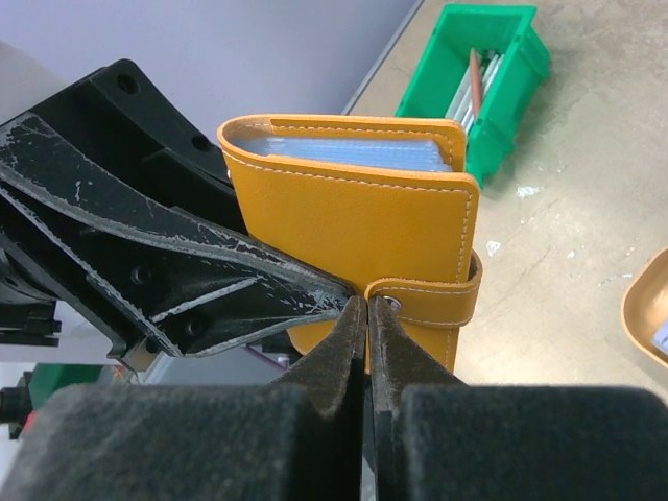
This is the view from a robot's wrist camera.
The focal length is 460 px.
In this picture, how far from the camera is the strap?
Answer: 13.9 cm.
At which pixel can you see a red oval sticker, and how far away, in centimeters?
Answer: I'd need a view that shows the red oval sticker, and this one doesn't.
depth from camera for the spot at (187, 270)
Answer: 17.0 cm.
